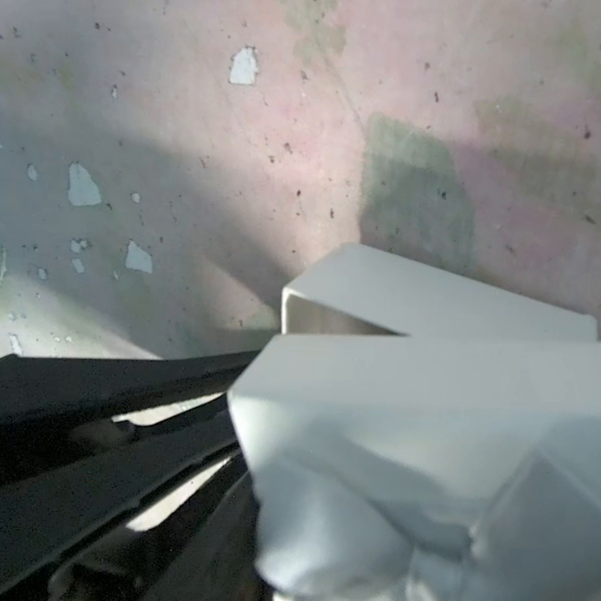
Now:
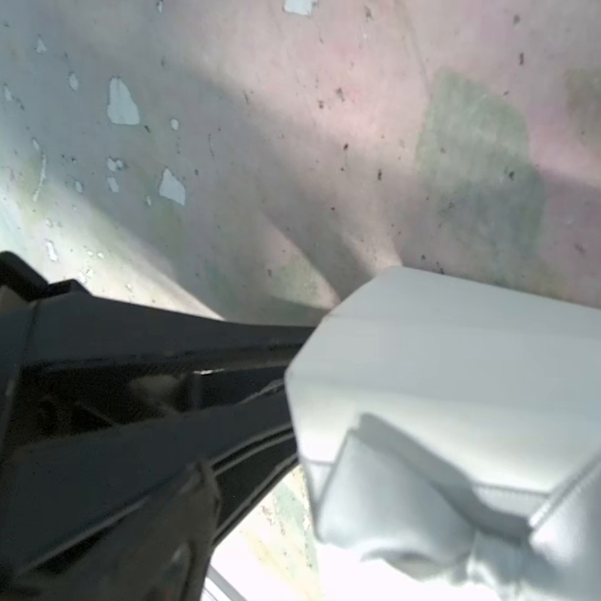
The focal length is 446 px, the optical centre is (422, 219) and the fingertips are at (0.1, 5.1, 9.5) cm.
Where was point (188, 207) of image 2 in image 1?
[155, 275]
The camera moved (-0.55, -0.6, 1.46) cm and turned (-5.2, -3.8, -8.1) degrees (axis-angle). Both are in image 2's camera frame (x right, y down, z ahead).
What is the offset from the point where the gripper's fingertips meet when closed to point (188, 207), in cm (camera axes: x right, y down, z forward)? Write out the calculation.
In image 1: (155, 275)
Lens distortion: small
With the camera's turn undone = (155, 275) rotated by (5.2, 3.8, 8.1) degrees = (192, 199)
Parallax in y = 199 - 207 = -8 px, too small to triangulate
Estimated depth ≈ 17.0 cm
Right of the camera = (x - centre x) · depth / focal length = (188 - 422) · 17.0 / 446 = -8.9 cm
Down from the camera = (y - centre y) · depth / focal length = (207 - 219) · 17.0 / 446 = -0.5 cm
Offset = (right, down, depth) - fingertips = (-8.9, -0.5, 17.0) - (0.1, 5.1, 9.5) = (-9.0, -5.6, 7.5) cm
Between the fingers? no
